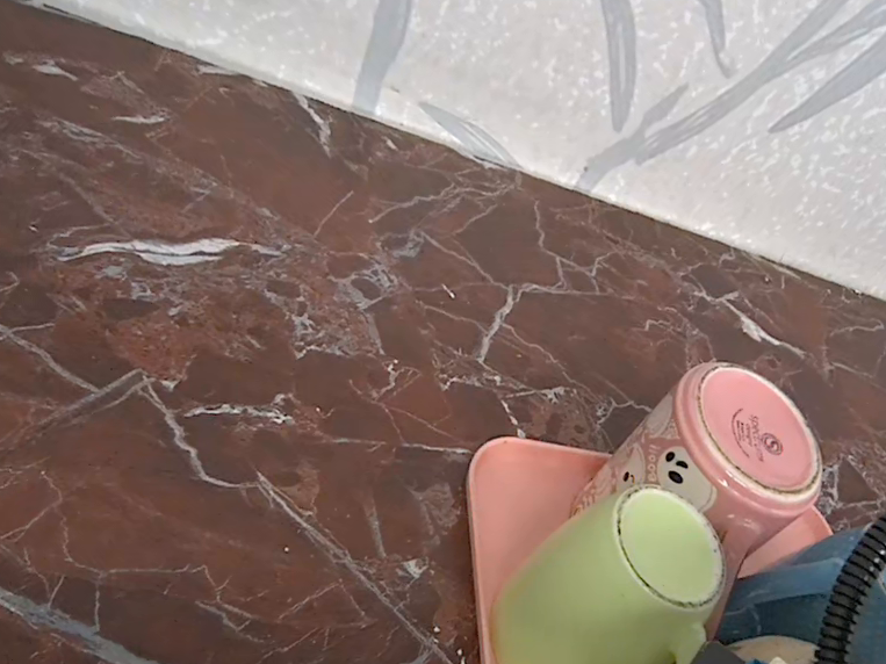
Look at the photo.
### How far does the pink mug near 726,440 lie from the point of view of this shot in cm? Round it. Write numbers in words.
thirty-eight centimetres

